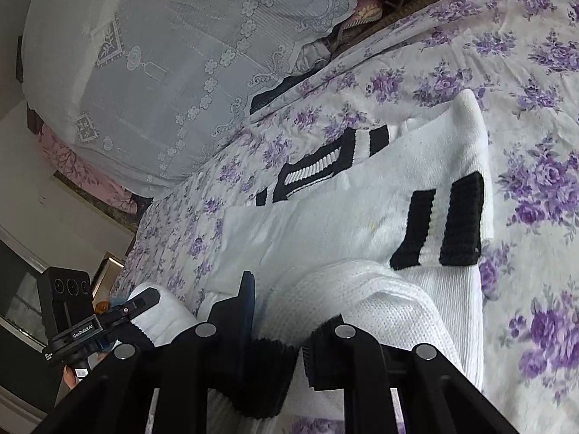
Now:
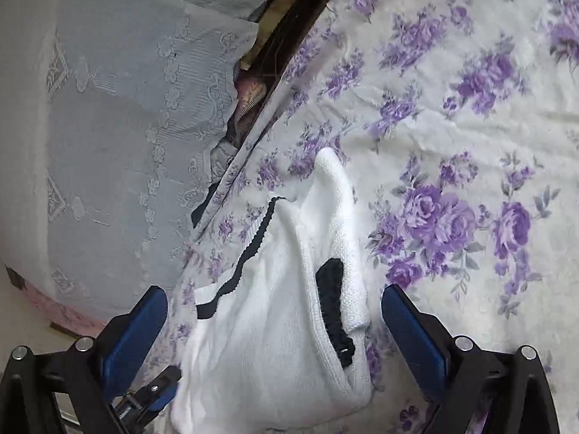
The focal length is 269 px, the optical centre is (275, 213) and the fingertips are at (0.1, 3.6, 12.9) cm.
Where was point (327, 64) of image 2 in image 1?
[478, 26]
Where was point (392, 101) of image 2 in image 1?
[536, 89]
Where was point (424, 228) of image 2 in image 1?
[549, 188]
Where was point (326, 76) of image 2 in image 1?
[474, 35]
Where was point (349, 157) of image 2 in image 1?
[488, 108]
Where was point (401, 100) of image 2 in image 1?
[544, 93]
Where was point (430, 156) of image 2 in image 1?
[564, 144]
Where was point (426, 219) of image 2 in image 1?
[551, 182]
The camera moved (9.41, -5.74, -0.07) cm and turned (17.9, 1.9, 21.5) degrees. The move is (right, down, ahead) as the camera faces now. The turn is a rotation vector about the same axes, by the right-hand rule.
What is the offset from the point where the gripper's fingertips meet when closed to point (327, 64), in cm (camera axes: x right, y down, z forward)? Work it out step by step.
Same point in image 1: (478, 26)
Lens distortion: too large to triangulate
Estimated depth ≈ 28.1 cm
Right of the camera ≈ 6.1 cm
Down from the camera ≈ -17.8 cm
Offset = (right, down, depth) − fingertips = (6.1, -17.8, 28.1) − (0.1, 3.6, 12.9) = (6.0, -21.4, 15.2) cm
Is that point where the fingertips would close? no
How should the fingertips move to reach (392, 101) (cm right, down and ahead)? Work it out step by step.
Same point in image 1: (536, 89)
Lens distortion: too large to triangulate
Estimated depth ≈ 18.2 cm
Right of the camera ≈ 9.1 cm
Down from the camera ≈ -8.7 cm
Offset = (right, down, depth) − fingertips = (9.1, -8.7, 18.2) − (0.1, 3.6, 12.9) = (9.0, -12.3, 5.3) cm
Is that point where the fingertips would close? no
